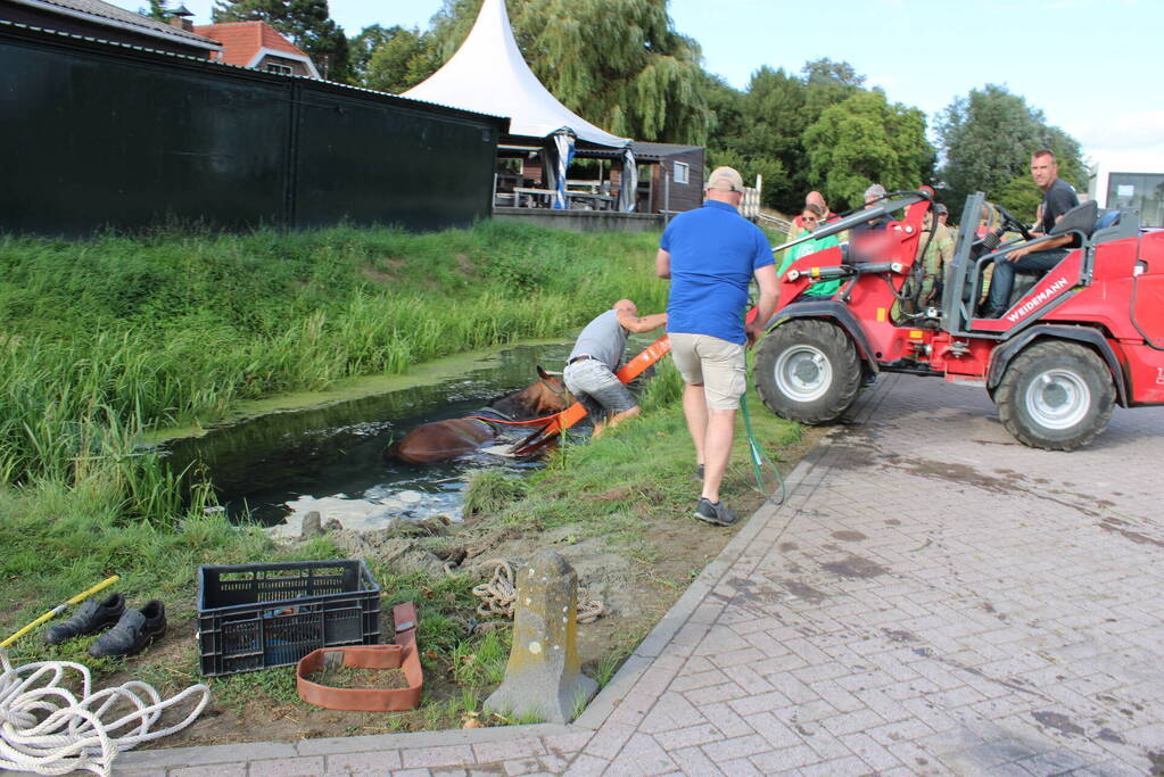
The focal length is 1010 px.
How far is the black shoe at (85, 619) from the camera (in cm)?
417.6
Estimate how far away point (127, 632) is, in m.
4.094
